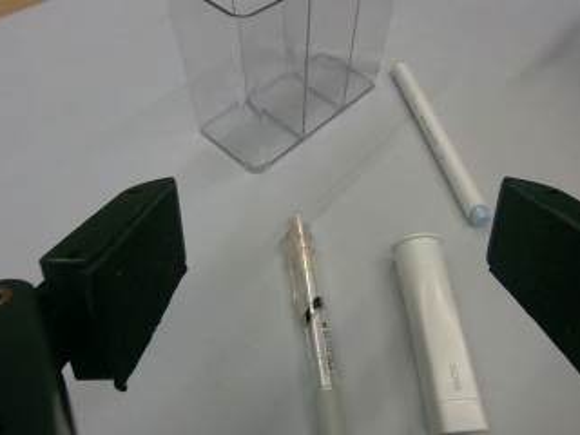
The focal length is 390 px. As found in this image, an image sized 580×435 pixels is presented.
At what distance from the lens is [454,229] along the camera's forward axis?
0.22 meters

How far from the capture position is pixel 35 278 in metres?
0.21

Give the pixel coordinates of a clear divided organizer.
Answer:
(283, 73)

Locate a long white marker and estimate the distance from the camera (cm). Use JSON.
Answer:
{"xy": [437, 144], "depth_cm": 25.0}

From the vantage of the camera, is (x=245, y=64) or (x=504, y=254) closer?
(x=504, y=254)

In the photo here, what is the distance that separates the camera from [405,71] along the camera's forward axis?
290 millimetres

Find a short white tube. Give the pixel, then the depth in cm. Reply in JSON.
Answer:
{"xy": [437, 334], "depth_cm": 17.0}

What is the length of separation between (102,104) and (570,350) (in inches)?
12.03

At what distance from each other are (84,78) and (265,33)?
0.645ft

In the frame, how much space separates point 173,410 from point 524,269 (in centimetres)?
15.2

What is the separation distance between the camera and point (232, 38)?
6.78 inches

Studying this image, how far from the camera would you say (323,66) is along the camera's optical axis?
0.23 metres

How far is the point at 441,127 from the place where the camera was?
0.841 ft

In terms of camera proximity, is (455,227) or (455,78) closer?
(455,227)

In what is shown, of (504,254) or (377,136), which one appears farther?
(377,136)

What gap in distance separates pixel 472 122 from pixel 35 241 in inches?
11.37

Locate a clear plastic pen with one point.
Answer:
[310,314]

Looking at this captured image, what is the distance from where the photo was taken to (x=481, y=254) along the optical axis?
0.21 metres

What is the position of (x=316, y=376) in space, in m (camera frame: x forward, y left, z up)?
(0.174, -0.012, -0.071)

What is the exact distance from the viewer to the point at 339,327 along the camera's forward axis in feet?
0.63

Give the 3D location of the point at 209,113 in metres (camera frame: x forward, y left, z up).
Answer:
(0.240, 0.048, 0.063)
